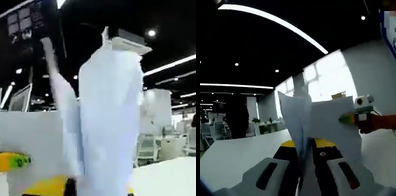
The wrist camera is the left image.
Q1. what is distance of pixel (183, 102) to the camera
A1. I'd estimate 635 cm.

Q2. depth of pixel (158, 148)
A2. The depth is 349 cm.

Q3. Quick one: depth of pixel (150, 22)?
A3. Maybe 327 cm.

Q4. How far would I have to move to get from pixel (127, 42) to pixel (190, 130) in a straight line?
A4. approx 210 cm

